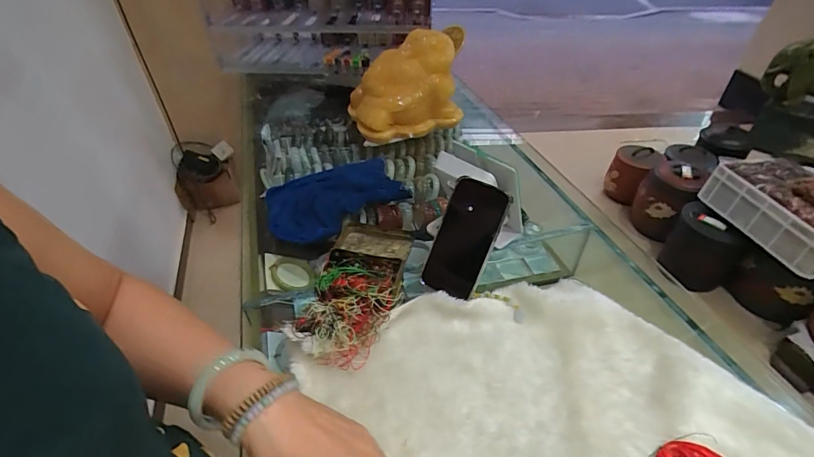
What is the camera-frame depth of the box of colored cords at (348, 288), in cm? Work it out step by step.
Edges: (402, 230), (320, 364)
True size across the line of sight ≈ 21.1 cm
Size in pixels = √((402 − 320)² + (364 − 230)²) = 157 px
Focal length ≈ 410 px
Depth = focal length × true size ÷ size in pixels = 410 × 21.1 ÷ 157 = 55.1 cm
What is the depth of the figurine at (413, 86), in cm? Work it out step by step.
Edges: (415, 29), (414, 138)
True size across the line of sight ≈ 23.7 cm
Size in pixels = √((415 − 414)² + (138 − 29)²) = 109 px
Depth = focal length × true size ÷ size in pixels = 410 × 23.7 ÷ 109 = 89.1 cm
